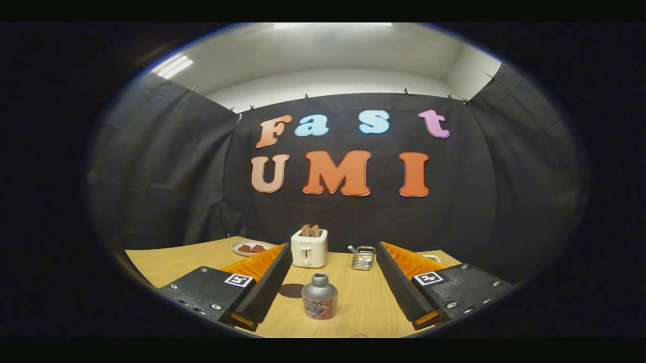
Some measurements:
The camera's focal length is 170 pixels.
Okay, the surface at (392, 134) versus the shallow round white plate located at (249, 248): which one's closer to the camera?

shallow round white plate located at (249, 248)

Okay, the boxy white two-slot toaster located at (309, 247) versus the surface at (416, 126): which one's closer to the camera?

boxy white two-slot toaster located at (309, 247)

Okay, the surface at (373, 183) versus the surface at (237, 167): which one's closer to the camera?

surface at (373, 183)

